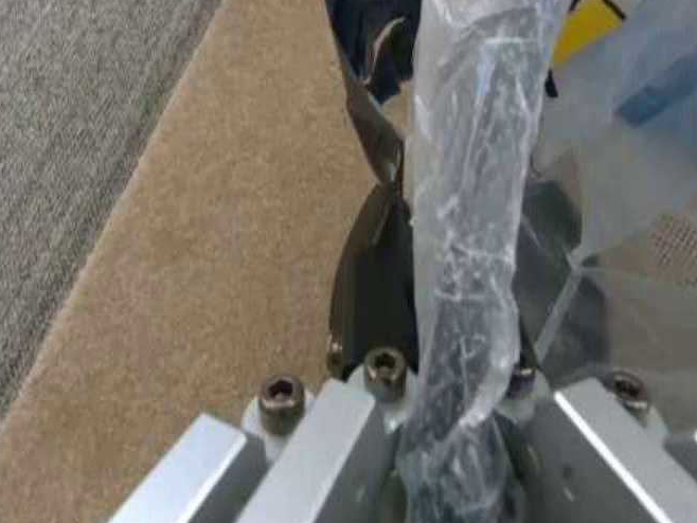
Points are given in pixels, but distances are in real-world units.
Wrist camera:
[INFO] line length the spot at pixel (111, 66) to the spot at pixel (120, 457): 266 mm
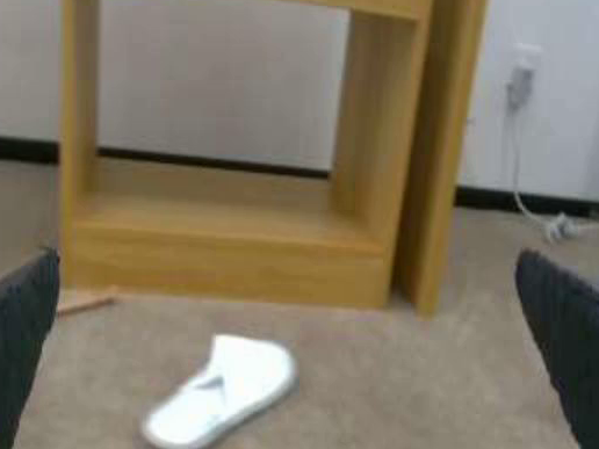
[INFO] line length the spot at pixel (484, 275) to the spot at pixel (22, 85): 1190 mm
